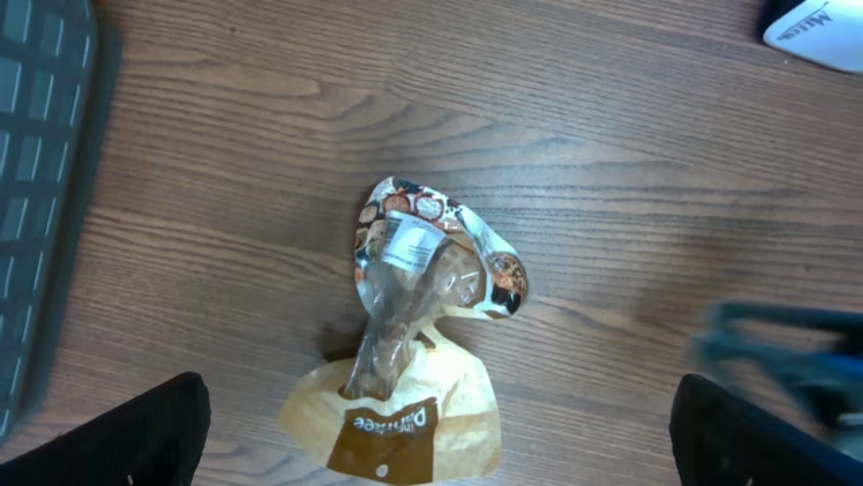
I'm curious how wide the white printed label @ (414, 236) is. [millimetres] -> 33 mm
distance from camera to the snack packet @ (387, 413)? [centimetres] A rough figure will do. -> 29 cm
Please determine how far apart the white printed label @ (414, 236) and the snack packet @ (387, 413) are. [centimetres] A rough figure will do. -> 12 cm
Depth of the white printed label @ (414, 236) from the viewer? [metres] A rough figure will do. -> 0.29 m
